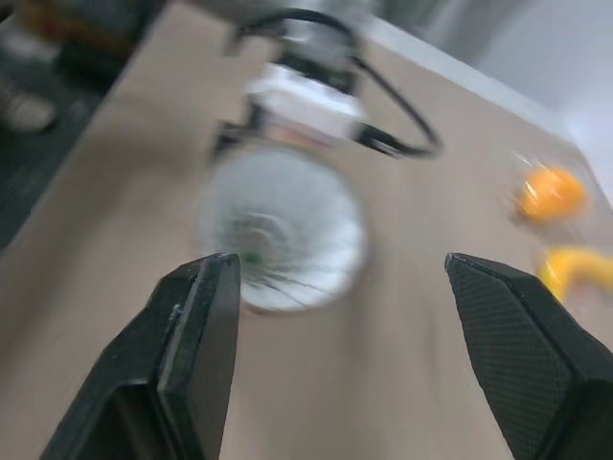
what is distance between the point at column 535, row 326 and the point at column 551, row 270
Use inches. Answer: 16.4 in
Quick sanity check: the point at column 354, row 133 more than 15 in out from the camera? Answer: nope
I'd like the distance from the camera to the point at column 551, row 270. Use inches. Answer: 16.1 in
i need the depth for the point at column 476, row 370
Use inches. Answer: 3.4 in
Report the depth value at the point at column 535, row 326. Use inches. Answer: 2.5 in
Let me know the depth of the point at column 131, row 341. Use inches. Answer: 2.4 in
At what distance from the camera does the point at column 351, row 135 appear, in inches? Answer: 7.5 in
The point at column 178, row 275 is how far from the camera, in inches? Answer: 3.1 in
